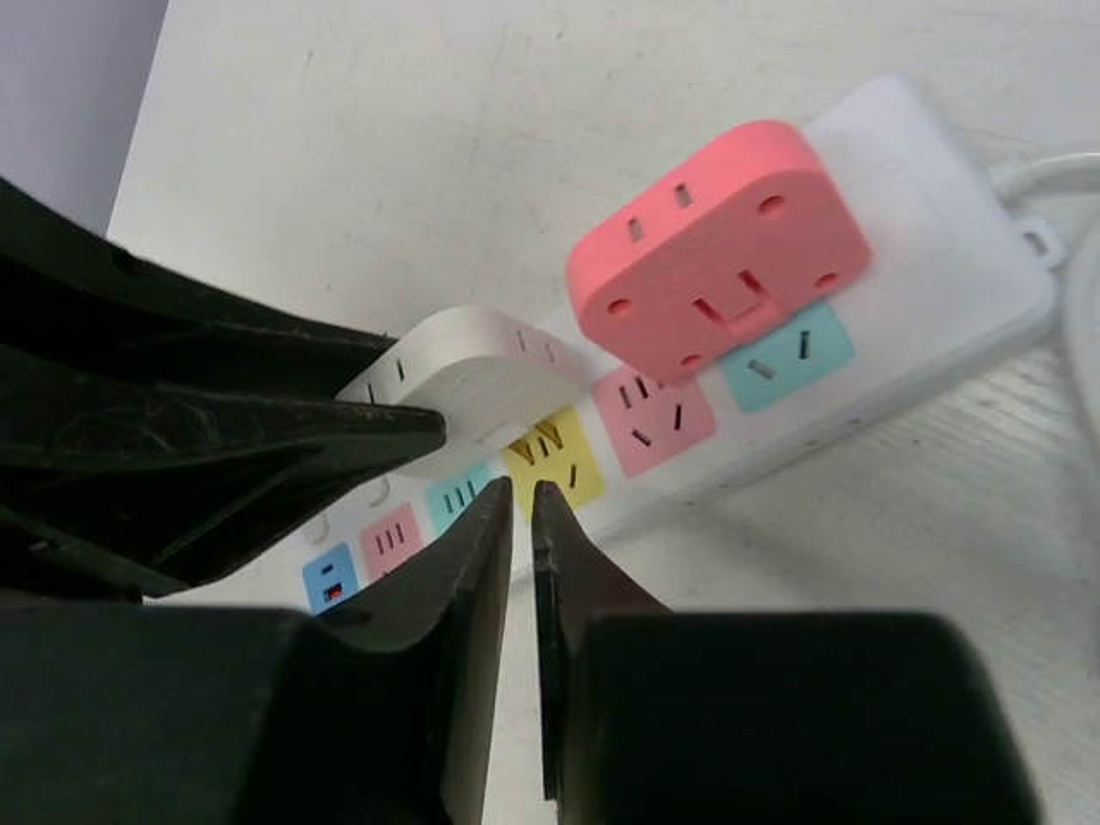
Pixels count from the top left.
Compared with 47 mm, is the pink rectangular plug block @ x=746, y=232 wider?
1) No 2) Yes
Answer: 2) Yes
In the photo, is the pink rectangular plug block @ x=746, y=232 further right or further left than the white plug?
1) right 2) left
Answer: 1) right
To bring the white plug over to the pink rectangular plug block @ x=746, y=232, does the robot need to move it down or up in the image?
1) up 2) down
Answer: 1) up
